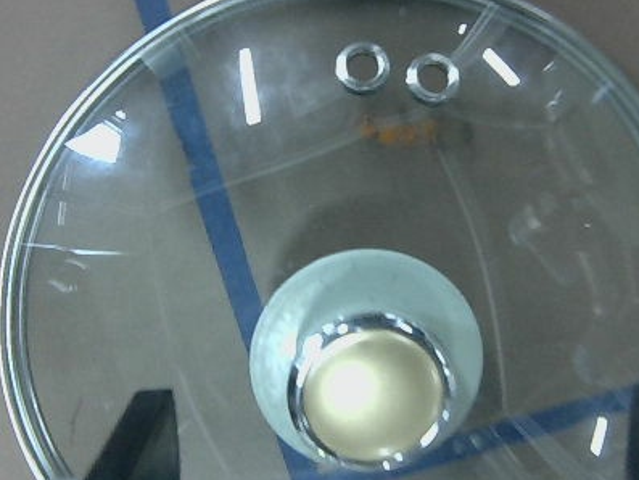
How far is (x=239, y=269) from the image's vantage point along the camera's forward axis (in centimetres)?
27.5

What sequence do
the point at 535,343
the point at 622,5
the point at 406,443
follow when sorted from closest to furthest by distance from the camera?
1. the point at 406,443
2. the point at 622,5
3. the point at 535,343

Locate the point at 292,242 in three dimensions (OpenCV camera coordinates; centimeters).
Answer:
(-1.0, 0.1, 27.3)

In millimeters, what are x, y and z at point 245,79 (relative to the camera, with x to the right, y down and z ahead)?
(-26, -56, 262)

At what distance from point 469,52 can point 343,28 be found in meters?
0.045

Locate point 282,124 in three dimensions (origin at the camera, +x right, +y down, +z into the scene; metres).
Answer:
(-0.013, -0.041, 0.265)

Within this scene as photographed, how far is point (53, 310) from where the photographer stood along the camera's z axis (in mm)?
277

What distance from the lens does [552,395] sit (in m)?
0.283

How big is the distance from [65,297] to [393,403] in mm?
138

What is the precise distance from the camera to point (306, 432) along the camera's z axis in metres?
0.203

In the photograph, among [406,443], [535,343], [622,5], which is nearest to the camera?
[406,443]

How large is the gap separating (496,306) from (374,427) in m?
0.099

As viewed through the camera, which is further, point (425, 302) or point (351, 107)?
point (351, 107)

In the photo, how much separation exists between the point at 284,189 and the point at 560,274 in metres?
0.107

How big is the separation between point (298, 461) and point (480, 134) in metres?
0.140

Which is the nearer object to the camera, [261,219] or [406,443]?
[406,443]

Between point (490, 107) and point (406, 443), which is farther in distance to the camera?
point (490, 107)

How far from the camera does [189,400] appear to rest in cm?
28.4

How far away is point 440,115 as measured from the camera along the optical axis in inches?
10.43

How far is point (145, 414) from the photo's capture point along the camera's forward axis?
13.3 cm

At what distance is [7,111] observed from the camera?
0.862 ft

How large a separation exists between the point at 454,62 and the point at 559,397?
131 millimetres

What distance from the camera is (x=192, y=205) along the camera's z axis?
27.0 centimetres
